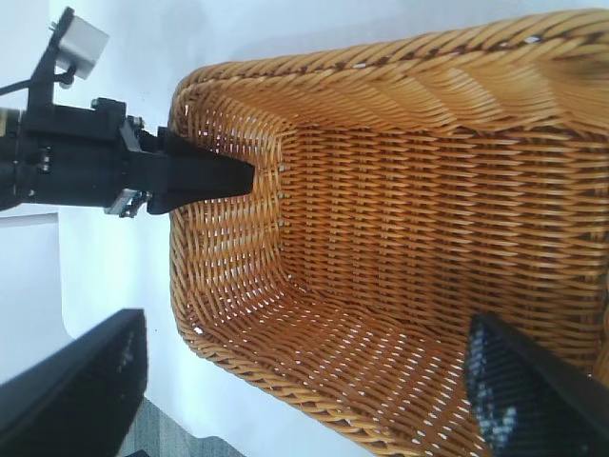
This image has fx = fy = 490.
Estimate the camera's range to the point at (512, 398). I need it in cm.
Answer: 10.0
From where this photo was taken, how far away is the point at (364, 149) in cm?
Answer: 31.7
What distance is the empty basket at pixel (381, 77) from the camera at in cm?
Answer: 22.4
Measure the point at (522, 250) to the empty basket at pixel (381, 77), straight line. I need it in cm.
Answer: 11.9
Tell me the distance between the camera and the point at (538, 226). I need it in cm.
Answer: 25.5
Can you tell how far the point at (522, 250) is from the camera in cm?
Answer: 26.0
